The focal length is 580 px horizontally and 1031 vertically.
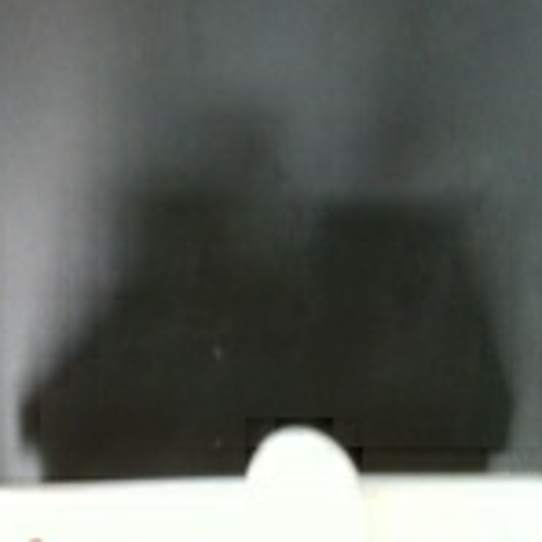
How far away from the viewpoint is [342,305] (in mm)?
116

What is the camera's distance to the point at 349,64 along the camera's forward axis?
0.105 metres

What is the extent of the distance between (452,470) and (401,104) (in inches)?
1.96

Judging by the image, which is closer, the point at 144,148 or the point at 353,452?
the point at 144,148

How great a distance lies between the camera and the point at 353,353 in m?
0.119

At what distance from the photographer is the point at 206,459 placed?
120 mm

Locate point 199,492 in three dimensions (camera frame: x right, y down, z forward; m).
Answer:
(-0.015, 0.025, 0.117)

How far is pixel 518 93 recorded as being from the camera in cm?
11.0

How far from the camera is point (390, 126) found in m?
0.108

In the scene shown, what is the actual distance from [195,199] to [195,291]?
0.011 meters

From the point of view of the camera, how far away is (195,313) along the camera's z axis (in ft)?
0.368

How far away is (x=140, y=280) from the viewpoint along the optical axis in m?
0.109

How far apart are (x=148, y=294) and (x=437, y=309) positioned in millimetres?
58

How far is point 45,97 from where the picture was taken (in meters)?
0.099

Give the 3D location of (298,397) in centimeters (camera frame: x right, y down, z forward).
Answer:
(0.6, 1.5, 11.9)

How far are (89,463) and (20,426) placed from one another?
1.4 cm

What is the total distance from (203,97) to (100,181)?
0.81 inches

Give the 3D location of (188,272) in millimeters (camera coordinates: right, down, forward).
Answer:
(-16, 0, 110)

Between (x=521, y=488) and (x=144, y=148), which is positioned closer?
(x=144, y=148)

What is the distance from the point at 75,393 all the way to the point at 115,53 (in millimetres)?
39
